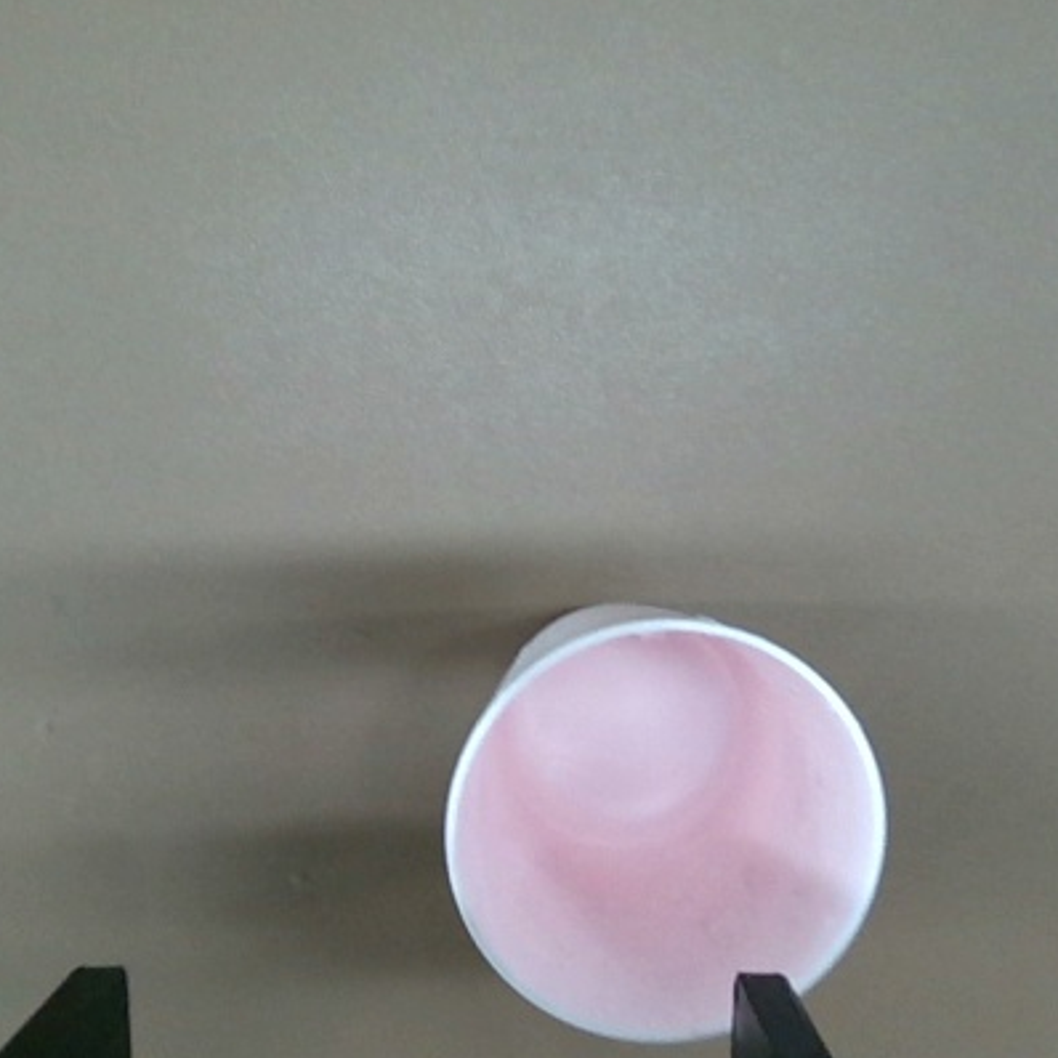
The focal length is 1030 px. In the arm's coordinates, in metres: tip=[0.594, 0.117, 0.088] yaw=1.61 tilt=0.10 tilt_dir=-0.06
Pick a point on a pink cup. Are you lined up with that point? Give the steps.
Pink cup: at (665, 822)
Spot straight below the gripper: (462, 787)
Offset right in the picture ≈ 0.050 m
Offset up in the picture ≈ -0.006 m
Picture right, in the arm's axes = (cos(yaw), sin(yaw)) = (cos(1.61), sin(1.61)) = (-0.039, 0.999)
Picture up, in the arm's axes = (-sin(yaw), cos(yaw)) = (-0.999, -0.039)
Move = offset right · picture right + offset up · picture up = 0.050 · (-0.039, 0.999) + (-0.006) · (-0.999, -0.039) = (0.004, 0.050) m
Target = tip + move = (0.594, 0.117) + (0.004, 0.050) = (0.598, 0.167) m
Length of the move = √(0.004² + 0.050²) = 0.050 m
Lined up (within 0.02 m)? 0.050 ≥ 0.02, so no
